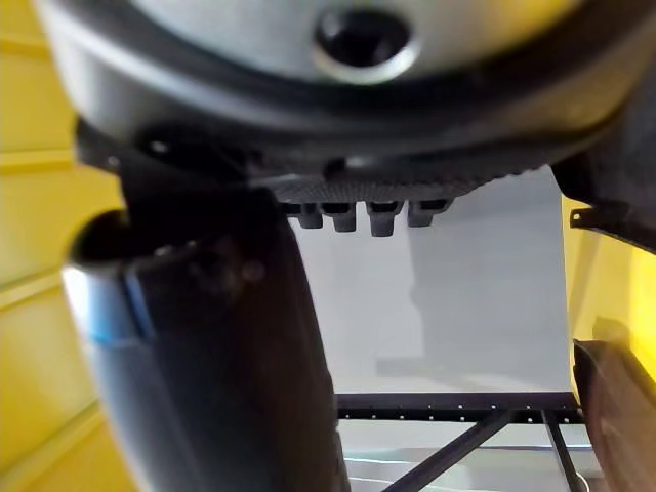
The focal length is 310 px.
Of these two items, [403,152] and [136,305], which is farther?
[403,152]

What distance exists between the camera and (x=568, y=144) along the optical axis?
7.1cm

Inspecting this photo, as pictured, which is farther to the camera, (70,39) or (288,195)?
(288,195)

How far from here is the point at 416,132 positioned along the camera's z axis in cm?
6.3

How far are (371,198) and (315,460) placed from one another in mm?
69

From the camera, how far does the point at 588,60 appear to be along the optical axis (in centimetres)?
6.0

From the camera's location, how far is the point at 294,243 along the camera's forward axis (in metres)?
0.078

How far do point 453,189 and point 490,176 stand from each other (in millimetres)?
11

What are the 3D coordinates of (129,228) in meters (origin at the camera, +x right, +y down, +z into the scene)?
(-0.034, -0.004, 0.052)

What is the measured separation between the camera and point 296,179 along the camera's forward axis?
0.234 ft

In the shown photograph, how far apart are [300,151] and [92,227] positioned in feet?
0.128

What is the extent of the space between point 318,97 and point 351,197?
0.118 feet

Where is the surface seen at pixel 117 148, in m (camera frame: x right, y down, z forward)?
(-0.043, -0.021, 0.061)

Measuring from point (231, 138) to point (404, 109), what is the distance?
34 mm

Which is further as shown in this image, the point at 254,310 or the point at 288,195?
the point at 288,195

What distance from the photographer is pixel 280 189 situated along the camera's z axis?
75mm

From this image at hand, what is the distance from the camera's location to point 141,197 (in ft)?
0.205

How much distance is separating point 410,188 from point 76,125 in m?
0.076

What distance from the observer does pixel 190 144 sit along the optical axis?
2.42 inches

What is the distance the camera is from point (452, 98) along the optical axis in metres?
0.060

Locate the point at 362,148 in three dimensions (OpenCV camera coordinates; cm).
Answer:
(0.6, -2.2, 6.5)
